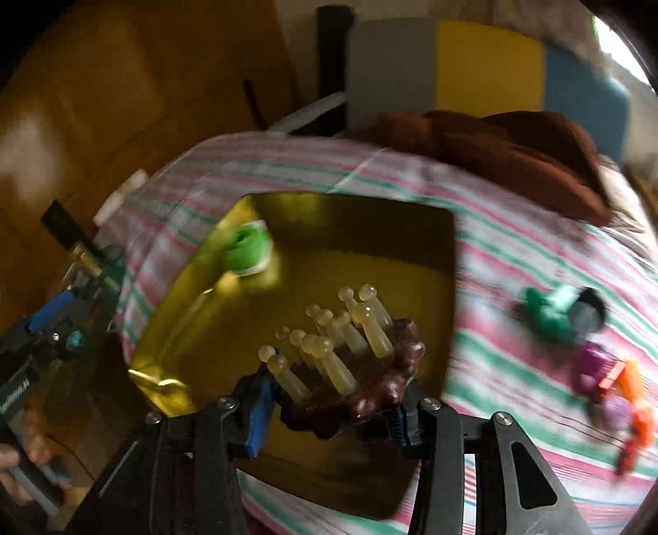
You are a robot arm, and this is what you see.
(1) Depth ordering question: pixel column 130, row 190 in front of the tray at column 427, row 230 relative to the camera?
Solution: nope
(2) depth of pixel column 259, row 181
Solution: 0.436 meters
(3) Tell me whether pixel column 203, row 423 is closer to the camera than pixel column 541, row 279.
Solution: yep
